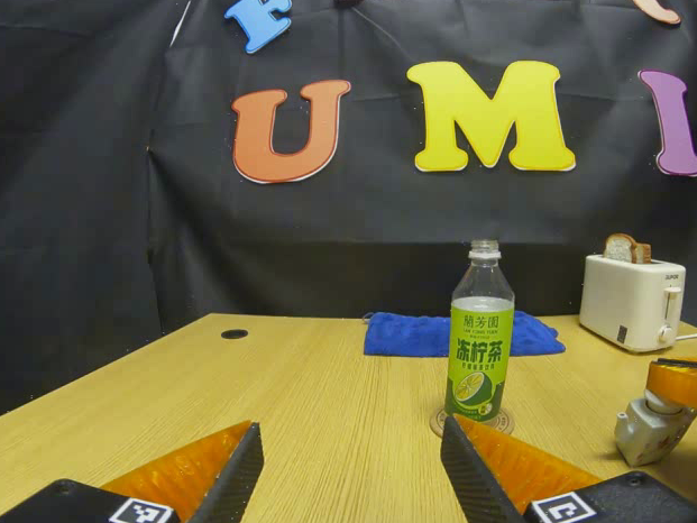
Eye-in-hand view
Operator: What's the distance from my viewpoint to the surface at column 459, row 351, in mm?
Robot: 305 millimetres
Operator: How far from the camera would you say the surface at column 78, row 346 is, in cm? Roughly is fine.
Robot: 60 centimetres
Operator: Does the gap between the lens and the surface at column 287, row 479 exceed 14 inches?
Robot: nope
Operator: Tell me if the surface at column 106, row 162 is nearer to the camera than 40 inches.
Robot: yep
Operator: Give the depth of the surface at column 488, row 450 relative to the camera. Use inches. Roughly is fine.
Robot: 4 inches
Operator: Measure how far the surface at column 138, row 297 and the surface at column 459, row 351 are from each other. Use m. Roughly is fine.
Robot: 0.76 metres
